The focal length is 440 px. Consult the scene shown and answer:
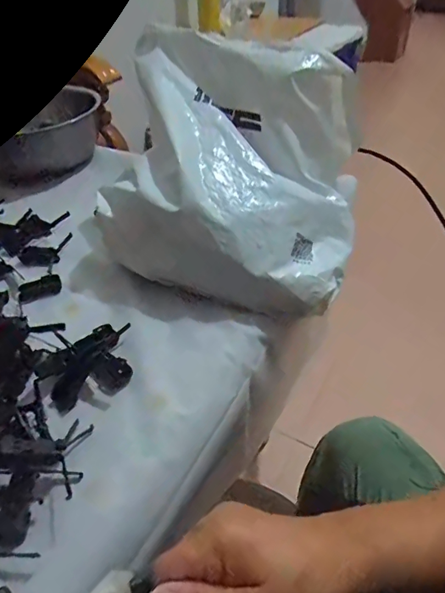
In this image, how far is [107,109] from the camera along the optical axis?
1534mm

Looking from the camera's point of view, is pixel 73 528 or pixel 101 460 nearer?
pixel 73 528

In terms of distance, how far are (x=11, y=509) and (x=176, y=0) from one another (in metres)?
1.93

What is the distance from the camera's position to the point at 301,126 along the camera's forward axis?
19.73 inches

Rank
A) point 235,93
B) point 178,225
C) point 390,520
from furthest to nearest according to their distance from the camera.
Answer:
point 235,93 → point 178,225 → point 390,520

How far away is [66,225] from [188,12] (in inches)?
66.39

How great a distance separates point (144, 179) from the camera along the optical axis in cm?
46.6

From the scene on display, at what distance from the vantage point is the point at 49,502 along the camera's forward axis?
0.33 m

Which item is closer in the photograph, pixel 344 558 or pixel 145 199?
pixel 344 558

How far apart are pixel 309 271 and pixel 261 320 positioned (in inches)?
2.84

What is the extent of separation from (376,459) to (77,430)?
299mm

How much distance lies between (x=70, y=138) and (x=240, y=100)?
14.11 inches

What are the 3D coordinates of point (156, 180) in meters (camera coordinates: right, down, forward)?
(-0.071, -0.124, 0.468)

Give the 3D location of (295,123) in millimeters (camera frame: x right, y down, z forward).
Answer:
(83, -197, 498)

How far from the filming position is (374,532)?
0.25 meters

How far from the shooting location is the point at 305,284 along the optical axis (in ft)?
1.49

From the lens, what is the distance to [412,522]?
0.844 feet

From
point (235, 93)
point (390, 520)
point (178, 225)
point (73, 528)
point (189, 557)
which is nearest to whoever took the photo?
point (189, 557)

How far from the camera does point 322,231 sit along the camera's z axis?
48.4 cm

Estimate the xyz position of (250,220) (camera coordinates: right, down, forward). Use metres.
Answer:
(0.028, -0.077, 0.441)

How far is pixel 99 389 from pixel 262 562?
229 mm

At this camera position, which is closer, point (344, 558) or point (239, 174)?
point (344, 558)

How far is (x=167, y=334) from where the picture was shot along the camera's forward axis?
17.61 inches
